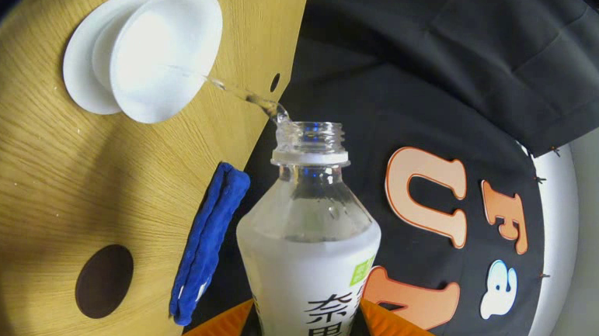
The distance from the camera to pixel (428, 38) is 691 millimeters.
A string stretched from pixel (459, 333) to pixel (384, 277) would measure 386 millimeters.
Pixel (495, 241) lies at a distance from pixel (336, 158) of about 954 millimeters.
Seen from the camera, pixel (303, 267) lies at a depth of 79 millimeters.
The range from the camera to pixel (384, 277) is 564 millimeters.
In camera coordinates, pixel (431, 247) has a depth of 621 millimeters.
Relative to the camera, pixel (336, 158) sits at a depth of 92 millimeters.
